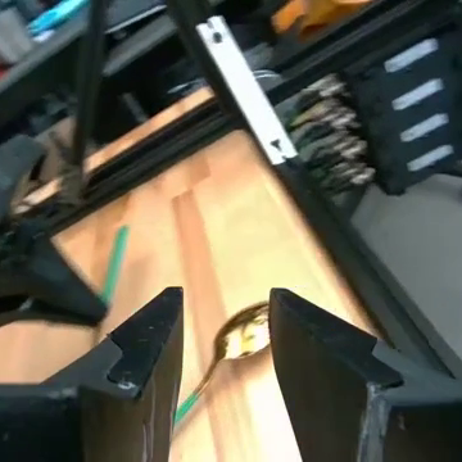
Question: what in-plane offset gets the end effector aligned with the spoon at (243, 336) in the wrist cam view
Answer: right 0.028 meters and down 0.080 meters

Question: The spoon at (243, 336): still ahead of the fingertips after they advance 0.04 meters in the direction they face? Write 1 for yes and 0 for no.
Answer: 1

